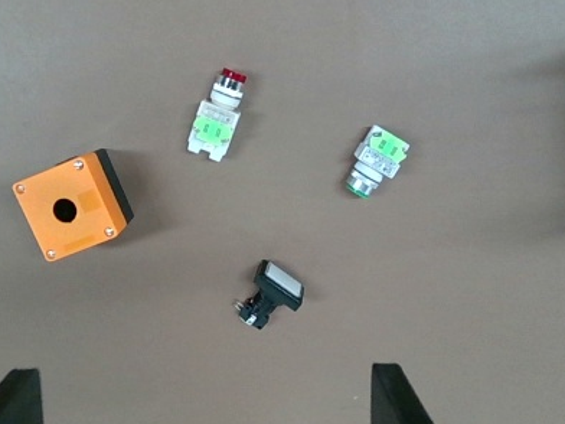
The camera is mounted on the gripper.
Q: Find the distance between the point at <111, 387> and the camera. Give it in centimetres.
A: Roughly 59.1 cm.
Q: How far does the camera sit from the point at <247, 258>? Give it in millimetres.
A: It's 559 mm away.
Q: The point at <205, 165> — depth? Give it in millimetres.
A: Estimated at 534 mm.
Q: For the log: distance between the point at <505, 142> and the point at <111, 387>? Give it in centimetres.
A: Close to 46.6 cm.
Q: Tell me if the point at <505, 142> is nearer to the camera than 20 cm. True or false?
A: false
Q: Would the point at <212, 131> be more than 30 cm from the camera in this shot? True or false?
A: true
